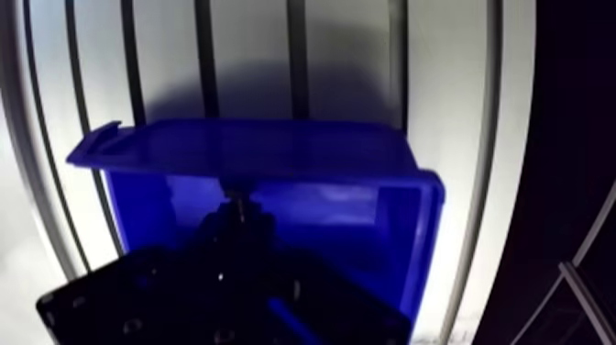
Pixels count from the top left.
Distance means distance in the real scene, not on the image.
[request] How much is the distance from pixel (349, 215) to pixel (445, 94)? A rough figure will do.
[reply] roughly 0.08 m
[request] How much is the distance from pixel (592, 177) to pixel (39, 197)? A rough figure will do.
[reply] roughly 1.57 m
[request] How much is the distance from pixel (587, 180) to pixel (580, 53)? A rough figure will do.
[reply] roughly 0.50 m
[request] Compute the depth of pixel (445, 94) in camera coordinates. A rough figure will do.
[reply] roughly 0.16 m
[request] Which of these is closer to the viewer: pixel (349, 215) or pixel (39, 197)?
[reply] pixel (349, 215)
